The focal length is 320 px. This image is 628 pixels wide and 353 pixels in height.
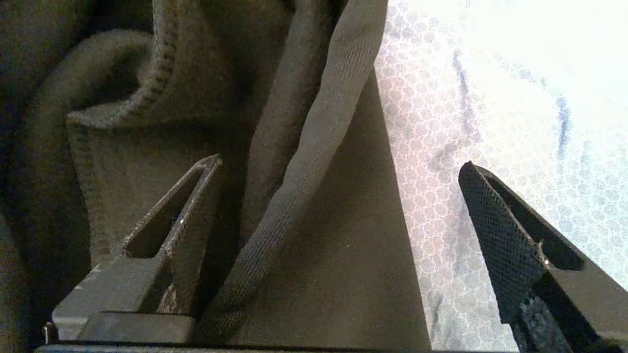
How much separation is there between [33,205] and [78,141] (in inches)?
1.08

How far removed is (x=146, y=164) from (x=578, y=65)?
243 mm

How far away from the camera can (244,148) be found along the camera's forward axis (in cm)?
13.9

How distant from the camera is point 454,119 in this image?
16.9cm

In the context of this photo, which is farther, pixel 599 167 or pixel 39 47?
pixel 599 167

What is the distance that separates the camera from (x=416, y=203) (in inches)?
6.10

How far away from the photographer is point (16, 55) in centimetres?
11.1

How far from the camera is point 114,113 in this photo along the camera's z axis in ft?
0.339

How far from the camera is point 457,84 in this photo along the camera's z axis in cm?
17.5

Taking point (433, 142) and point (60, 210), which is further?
point (433, 142)

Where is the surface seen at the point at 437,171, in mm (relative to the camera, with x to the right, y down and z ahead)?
(62, -3, 161)

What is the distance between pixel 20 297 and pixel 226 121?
0.091 metres

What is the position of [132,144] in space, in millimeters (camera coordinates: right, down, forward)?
(-73, -13, 125)

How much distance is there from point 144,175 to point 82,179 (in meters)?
0.023

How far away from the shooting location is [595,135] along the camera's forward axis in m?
0.178

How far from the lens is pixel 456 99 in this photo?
173 mm

